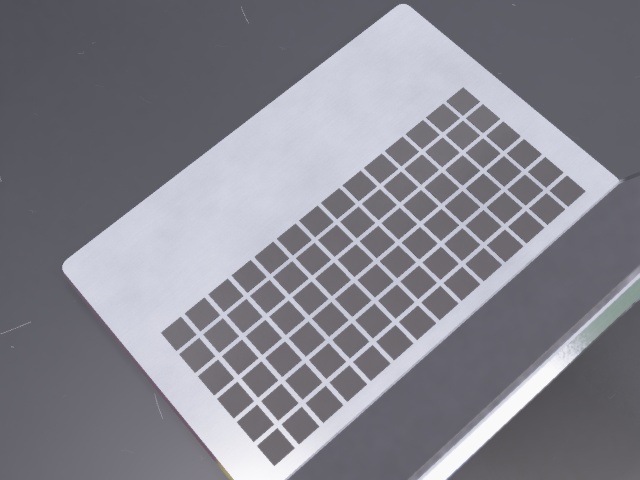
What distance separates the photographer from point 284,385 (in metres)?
0.562

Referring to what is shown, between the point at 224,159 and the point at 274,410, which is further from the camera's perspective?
the point at 224,159

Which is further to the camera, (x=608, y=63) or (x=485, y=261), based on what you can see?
(x=608, y=63)

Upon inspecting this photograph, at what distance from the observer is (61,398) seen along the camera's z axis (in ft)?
1.910

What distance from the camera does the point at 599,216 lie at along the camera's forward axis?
54.8 centimetres

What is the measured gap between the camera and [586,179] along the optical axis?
605 mm

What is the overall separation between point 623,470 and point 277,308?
0.740ft

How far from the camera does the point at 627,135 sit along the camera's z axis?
630 millimetres

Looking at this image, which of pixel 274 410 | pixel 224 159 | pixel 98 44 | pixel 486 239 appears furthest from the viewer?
pixel 98 44

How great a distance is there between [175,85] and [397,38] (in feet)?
0.536

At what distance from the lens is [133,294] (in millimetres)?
595

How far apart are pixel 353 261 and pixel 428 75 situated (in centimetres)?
15.0

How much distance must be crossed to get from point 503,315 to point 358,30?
0.905 ft

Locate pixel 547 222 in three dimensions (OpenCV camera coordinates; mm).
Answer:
(145, -11, 593)

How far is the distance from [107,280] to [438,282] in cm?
21.2

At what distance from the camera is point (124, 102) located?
2.208 ft

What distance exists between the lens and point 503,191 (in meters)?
0.606

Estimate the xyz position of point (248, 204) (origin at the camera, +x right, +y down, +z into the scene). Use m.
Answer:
(-0.047, -0.023, 0.616)

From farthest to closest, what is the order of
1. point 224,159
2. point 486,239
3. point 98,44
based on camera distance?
point 98,44, point 224,159, point 486,239

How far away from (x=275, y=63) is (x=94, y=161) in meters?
0.147

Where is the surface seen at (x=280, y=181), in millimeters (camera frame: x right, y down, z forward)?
(-26, -39, 622)

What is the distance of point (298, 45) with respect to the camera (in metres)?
0.683
